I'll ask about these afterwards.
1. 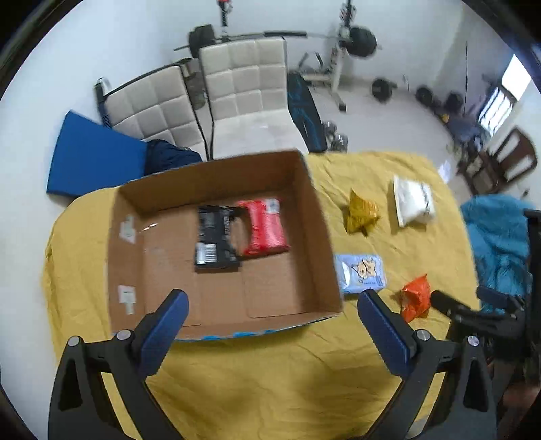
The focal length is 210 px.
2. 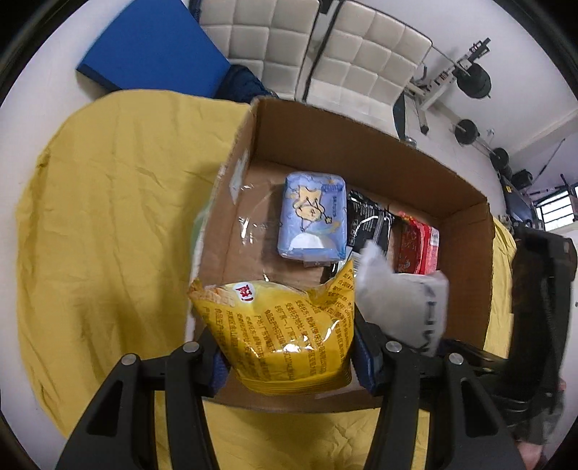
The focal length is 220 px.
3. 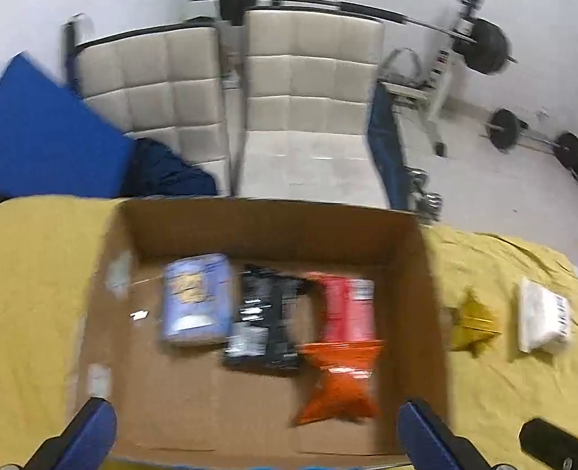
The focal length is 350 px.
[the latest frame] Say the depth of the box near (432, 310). I'd estimate 33cm.
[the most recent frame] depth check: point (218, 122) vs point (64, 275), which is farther Point (218, 122) is further away.
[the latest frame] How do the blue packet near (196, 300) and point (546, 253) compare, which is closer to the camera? the blue packet near (196, 300)
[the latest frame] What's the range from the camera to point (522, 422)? The depth is 35cm.
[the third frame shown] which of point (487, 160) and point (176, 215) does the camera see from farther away The farther one is point (487, 160).
